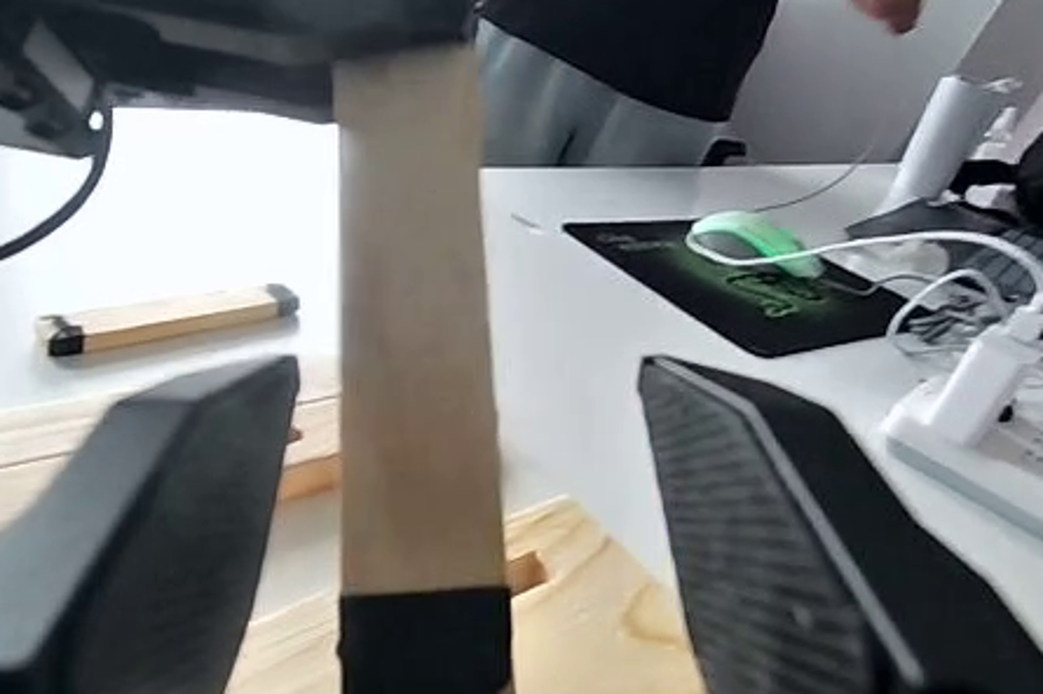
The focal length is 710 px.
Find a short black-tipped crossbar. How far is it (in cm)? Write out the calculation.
Pixel: (167, 322)
Endpoints: (41, 339), (298, 303)
Size in pixels = √((298 - 41)² + (339 - 303)²) = 260 px
True size ≈ 13.3 cm
Distance = focal length · true size / size in pixels = 710 · 13.3 / 260 = 36.3 cm
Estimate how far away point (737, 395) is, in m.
0.079
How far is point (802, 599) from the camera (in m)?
0.064
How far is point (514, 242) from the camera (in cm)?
59.5
